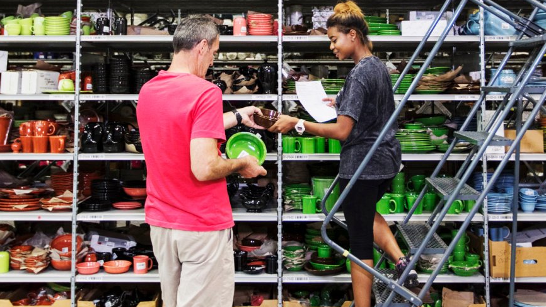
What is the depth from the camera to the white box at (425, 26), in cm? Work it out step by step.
Opposite edges: (399, 27), (446, 26)
Actual size across the view ≈ 36.5 cm
Size in the image = √((446 - 399)² + (27 - 26)²) = 47 px
Focal length ≈ 540 px
Depth = focal length × actual size / size in the image = 540 × 36.5 / 47 = 419.4 cm
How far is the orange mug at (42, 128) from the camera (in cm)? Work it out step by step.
Opposite edges: (31, 126), (57, 126)
Actual size across the view ≈ 20.6 cm
Size in the image = 57 - 31 = 26 px
Depth = focal length × actual size / size in the image = 540 × 20.6 / 26 = 427.8 cm
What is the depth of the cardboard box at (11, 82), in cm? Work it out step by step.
Opposite edges: (10, 70), (10, 94)
Actual size across the view ≈ 18.5 cm
Size in the image = 94 - 70 = 24 px
Depth = focal length × actual size / size in the image = 540 × 18.5 / 24 = 416.2 cm
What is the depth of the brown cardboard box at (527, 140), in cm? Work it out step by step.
Opposite edges: (504, 135), (543, 135)
Actual size across the view ≈ 30.3 cm
Size in the image = 543 - 504 = 39 px
Depth = focal length × actual size / size in the image = 540 × 30.3 / 39 = 419.5 cm
